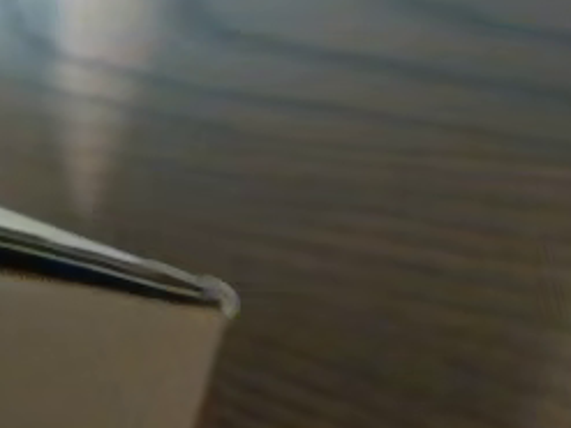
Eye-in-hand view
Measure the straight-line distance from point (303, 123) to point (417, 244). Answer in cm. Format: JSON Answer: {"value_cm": 5.3}
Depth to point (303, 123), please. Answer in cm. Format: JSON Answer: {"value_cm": 21.3}
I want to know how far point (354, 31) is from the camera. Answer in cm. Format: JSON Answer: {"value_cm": 21.1}
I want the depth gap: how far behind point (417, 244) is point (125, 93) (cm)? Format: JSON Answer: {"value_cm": 9.1}
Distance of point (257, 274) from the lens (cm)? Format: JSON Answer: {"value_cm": 20.7}
